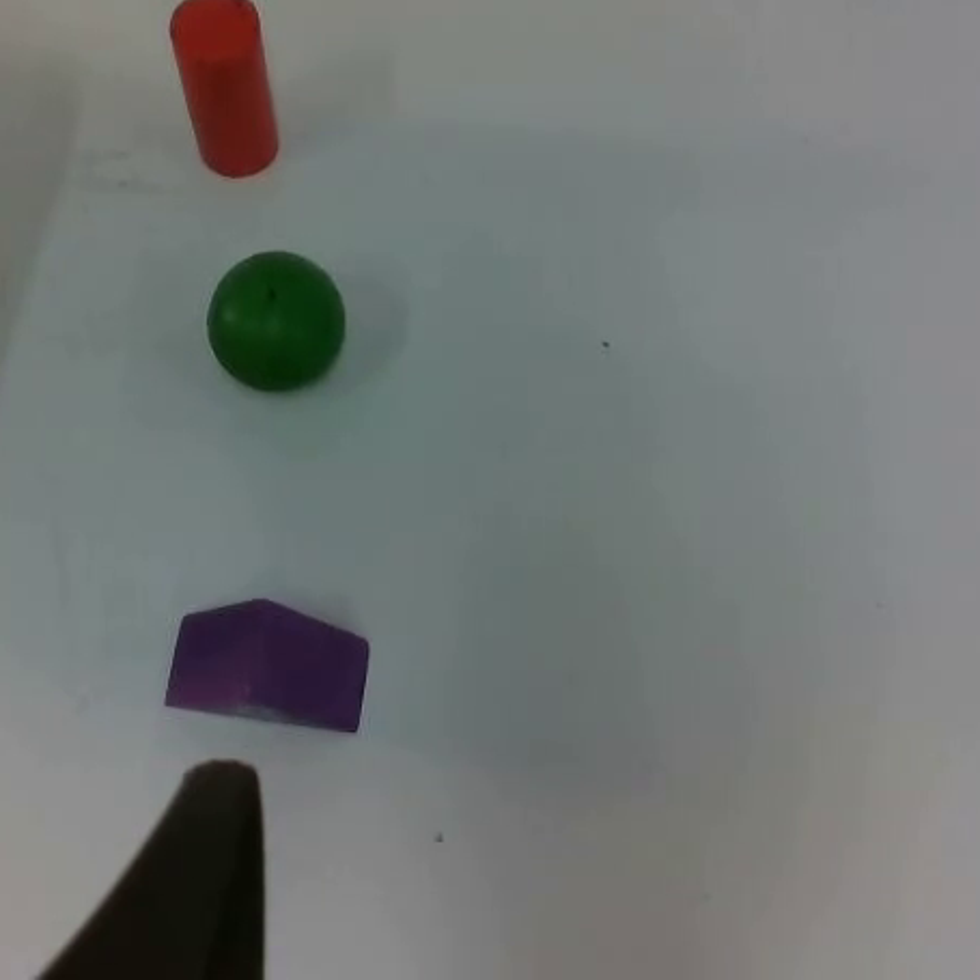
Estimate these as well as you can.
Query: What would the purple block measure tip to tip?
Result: Around 2.2 inches
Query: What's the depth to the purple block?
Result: Around 14.4 inches
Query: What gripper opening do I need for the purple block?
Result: Around 1.2 inches
